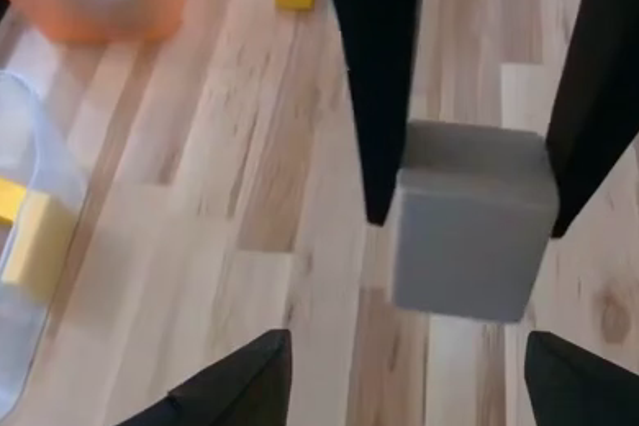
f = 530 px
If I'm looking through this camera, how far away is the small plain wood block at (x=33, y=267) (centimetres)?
30.4
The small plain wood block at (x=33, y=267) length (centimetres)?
5.9
